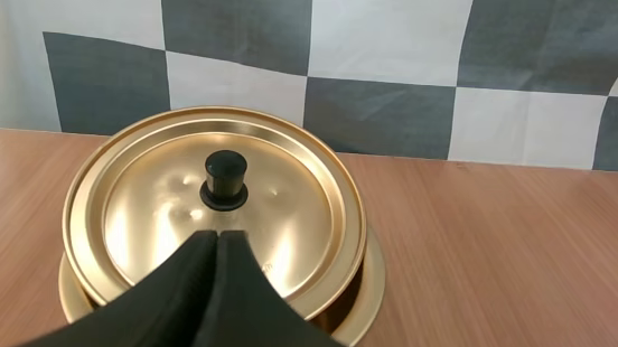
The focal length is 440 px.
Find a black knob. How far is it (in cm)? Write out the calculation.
Position in the image: (223, 191)
Endpoints: (223, 150), (223, 210)
Size in the image = 210 − 150 = 60 px
Actual size ≈ 3.3 cm
Distance = focal length × actual size / size in the image = 440 × 3.3 / 60 = 24.2 cm
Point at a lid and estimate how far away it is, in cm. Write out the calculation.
Position in the image: (186, 171)
Endpoints: (67, 198), (364, 219)
Size in the image = √((364 − 67)² + (219 − 198)²) = 298 px
Actual size ≈ 16.9 cm
Distance = focal length × actual size / size in the image = 440 × 16.9 / 298 = 25.0 cm
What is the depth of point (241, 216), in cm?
24.1
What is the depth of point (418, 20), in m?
0.429
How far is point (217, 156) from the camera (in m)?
0.240
